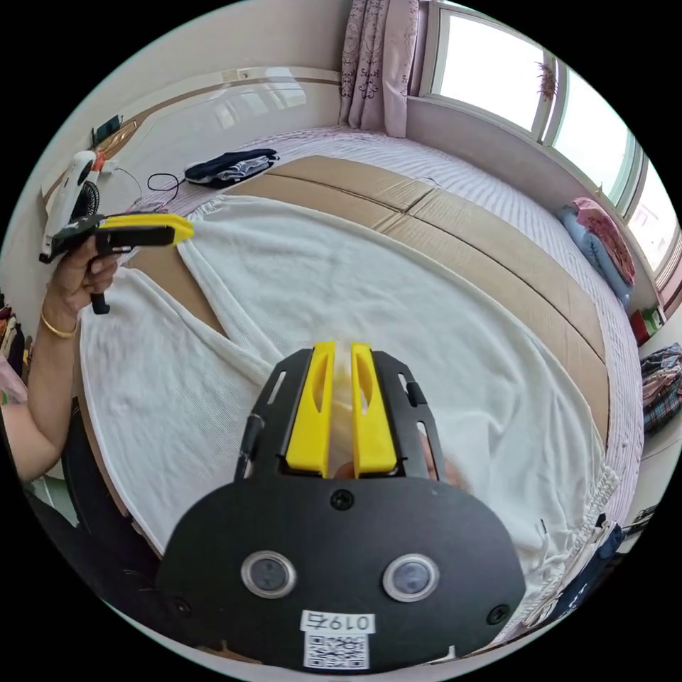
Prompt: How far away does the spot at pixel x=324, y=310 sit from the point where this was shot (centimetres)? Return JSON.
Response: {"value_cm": 30.9}

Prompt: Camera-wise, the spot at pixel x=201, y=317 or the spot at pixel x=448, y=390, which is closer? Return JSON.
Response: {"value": "spot at pixel x=448, y=390"}

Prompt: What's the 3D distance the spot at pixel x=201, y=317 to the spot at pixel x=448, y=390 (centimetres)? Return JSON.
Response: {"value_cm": 41.2}

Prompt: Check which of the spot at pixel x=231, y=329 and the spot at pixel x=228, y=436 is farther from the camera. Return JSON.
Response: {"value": "spot at pixel x=231, y=329"}

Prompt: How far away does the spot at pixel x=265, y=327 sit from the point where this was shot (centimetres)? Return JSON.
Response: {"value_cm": 28.9}

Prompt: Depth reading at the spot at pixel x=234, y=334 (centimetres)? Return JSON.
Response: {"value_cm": 27.5}

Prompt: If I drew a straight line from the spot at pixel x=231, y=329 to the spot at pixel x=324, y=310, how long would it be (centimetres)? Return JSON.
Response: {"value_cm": 14.6}

